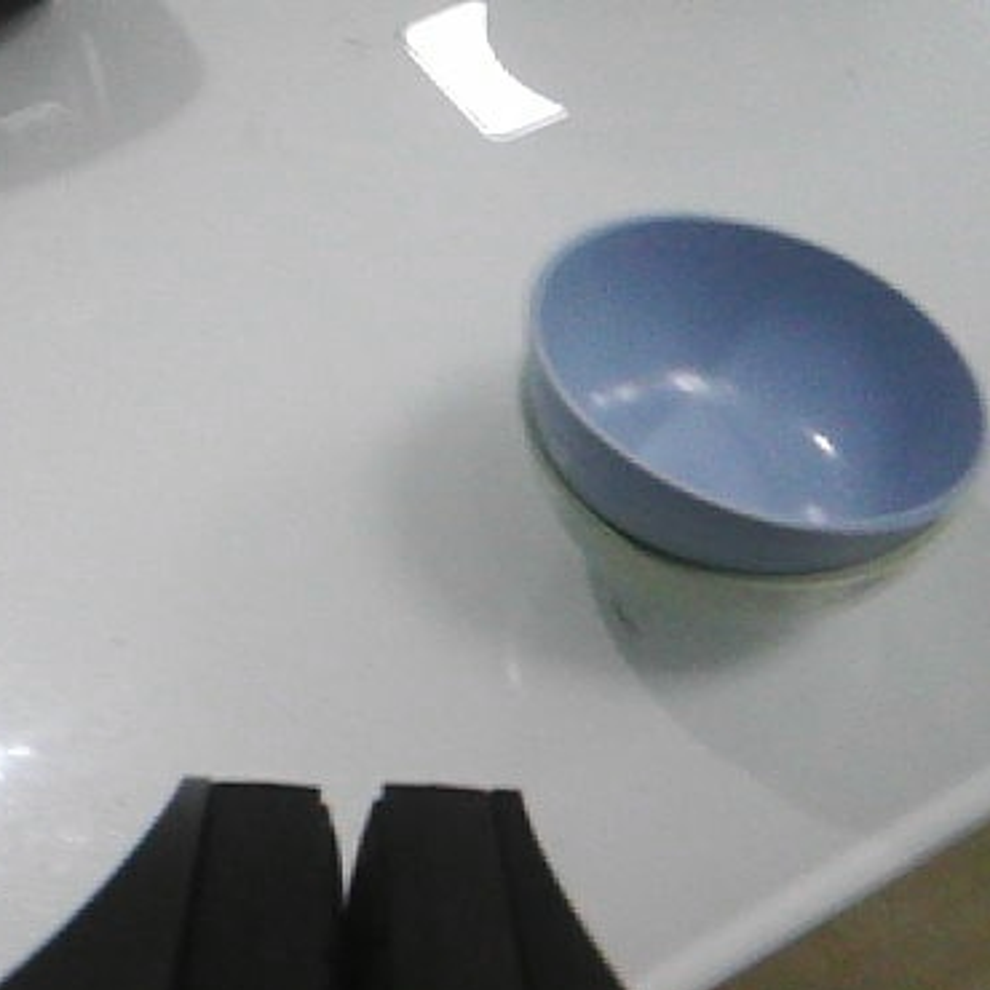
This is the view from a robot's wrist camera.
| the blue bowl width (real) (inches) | 5.2 |
